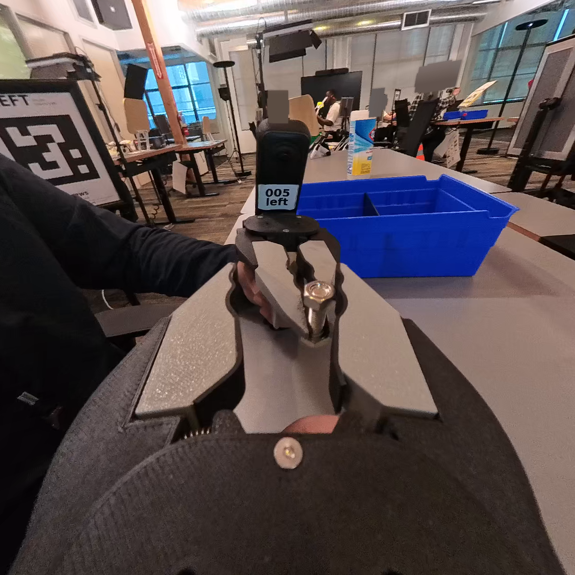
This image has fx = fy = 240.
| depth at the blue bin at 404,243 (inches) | 12.7 |
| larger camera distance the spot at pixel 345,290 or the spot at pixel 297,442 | spot at pixel 345,290 |
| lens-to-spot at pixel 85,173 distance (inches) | 26.4 |
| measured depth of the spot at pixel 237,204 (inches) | 138.3 |
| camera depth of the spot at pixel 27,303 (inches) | 10.4 |
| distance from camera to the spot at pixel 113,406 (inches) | 2.4 |
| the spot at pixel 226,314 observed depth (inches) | 3.7 |
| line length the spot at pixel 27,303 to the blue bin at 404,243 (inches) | 17.8 |
